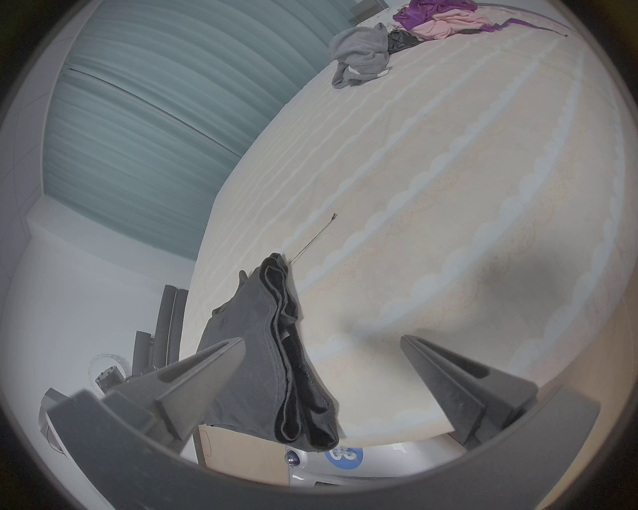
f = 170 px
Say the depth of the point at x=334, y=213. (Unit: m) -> 0.199 meters or so.
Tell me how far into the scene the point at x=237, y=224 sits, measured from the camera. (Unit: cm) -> 46.4 centimeters or so.
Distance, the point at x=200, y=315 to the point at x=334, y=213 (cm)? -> Somewhere around 51.4 centimeters.
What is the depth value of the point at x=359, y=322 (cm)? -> Roughly 13.3 centimeters.
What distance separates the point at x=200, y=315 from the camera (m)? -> It's roughly 0.452 meters from the lens.
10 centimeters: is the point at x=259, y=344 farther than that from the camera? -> Yes.
